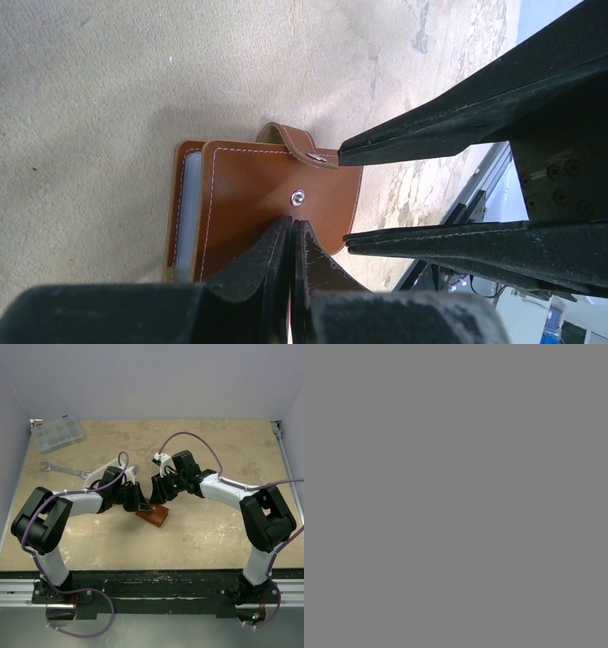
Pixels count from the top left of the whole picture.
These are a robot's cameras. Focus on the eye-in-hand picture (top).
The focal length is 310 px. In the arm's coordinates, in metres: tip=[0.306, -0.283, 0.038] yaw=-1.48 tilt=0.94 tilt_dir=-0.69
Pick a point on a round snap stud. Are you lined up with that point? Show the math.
Round snap stud: pixel (297, 197)
Spot straight below the gripper: (252, 208)
Offset right in the picture ≈ 0.007 m
Offset up in the picture ≈ 0.011 m
Picture right, in the arm's axes = (cos(yaw), sin(yaw)) = (cos(-1.48), sin(-1.48)) = (0.091, -0.996)
Picture up, in the arm's axes = (-sin(yaw), cos(yaw)) = (0.996, 0.091)
Move = offset right * picture right + offset up * picture up = 0.007 * (0.091, -0.996) + 0.011 * (0.996, 0.091) = (0.012, -0.006) m
Goal = tip + move = (0.306, -0.283) + (0.012, -0.006) = (0.318, -0.289) m
Distance to move = sqrt(0.012^2 + (-0.006)^2) = 0.013 m
Lined up (within 0.02 m)? 0.013 < 0.02, so yes
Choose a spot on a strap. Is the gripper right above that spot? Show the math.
Strap: pixel (295, 140)
Spot straight below the gripper: (252, 208)
Offset right in the picture ≈ 0.007 m
Offset up in the picture ≈ 0.040 m
Picture right, in the arm's axes = (cos(yaw), sin(yaw)) = (cos(-1.48), sin(-1.48)) = (0.091, -0.996)
Picture up, in the arm's axes = (-sin(yaw), cos(yaw)) = (0.996, 0.091)
Move = offset right * picture right + offset up * picture up = 0.007 * (0.091, -0.996) + 0.040 * (0.996, 0.091) = (0.040, -0.003) m
Goal = tip + move = (0.306, -0.283) + (0.040, -0.003) = (0.346, -0.286) m
Distance to move = sqrt(0.040^2 + (-0.003)^2) = 0.040 m
Lined up (within 0.02 m)? 0.040 >= 0.02, so no
